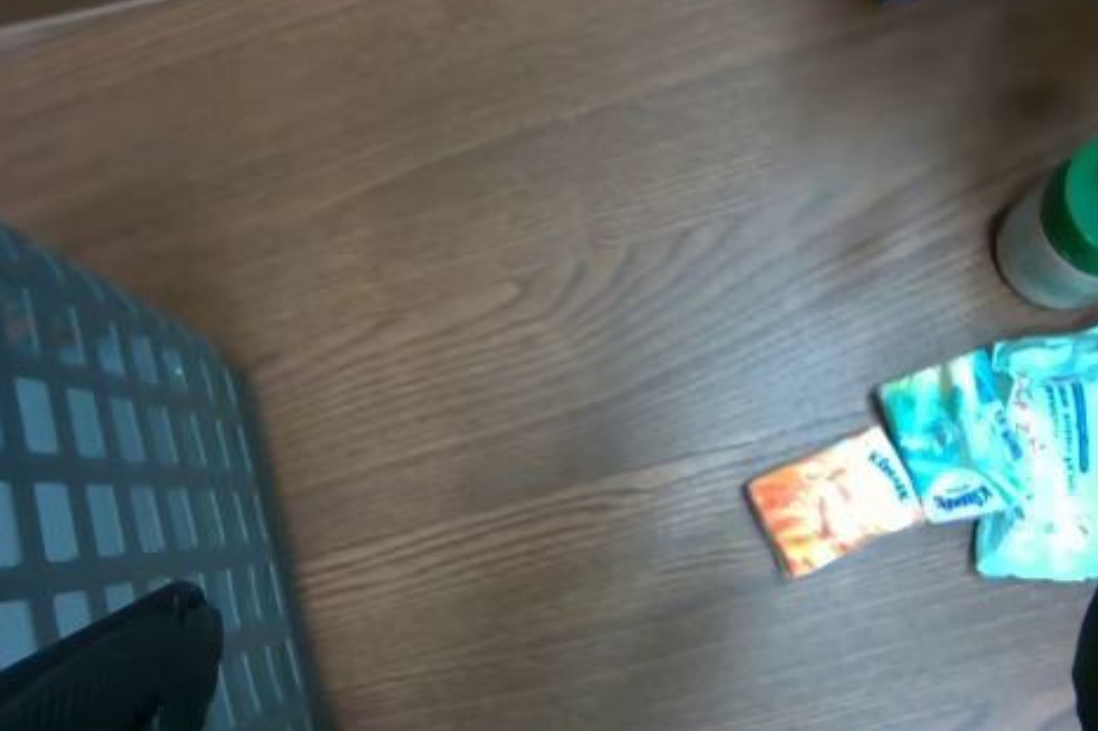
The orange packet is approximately 0.048 m in width.
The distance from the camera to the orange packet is 0.374 m.
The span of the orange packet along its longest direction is 0.073 m.
